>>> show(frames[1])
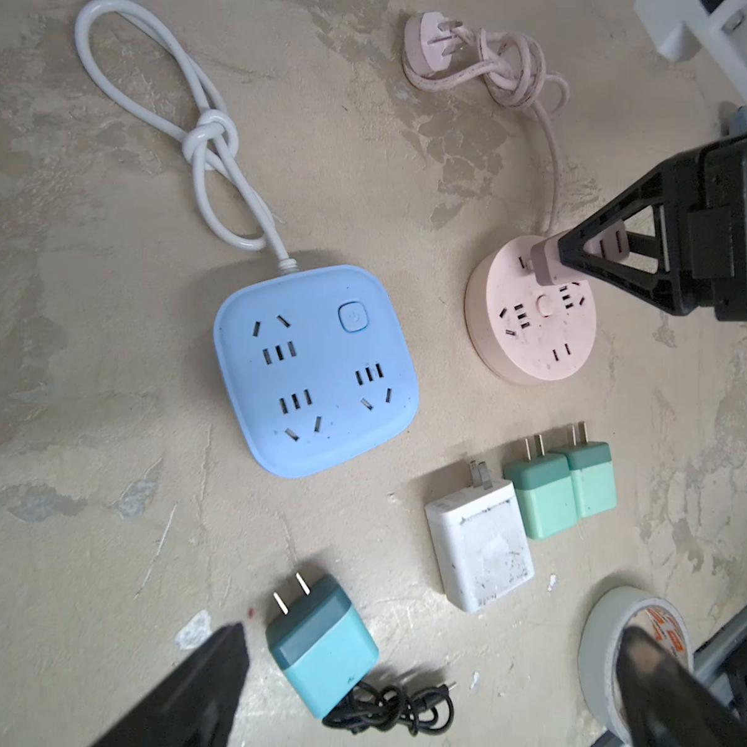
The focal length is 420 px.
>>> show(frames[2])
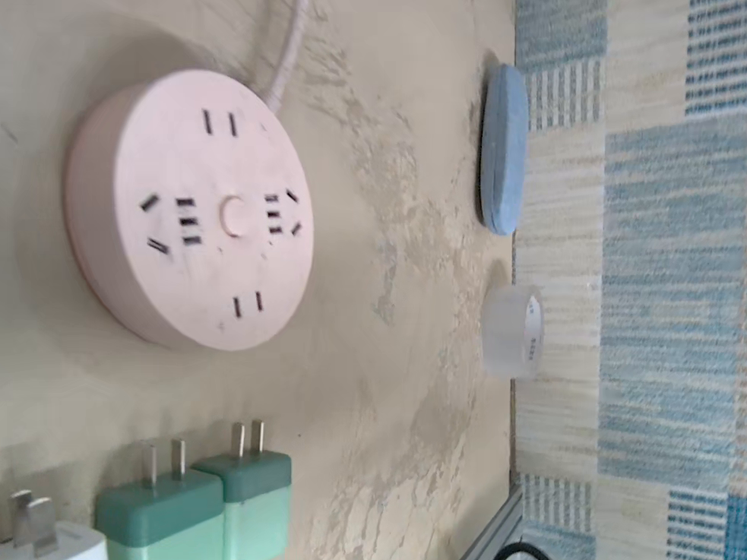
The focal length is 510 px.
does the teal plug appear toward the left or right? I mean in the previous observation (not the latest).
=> right
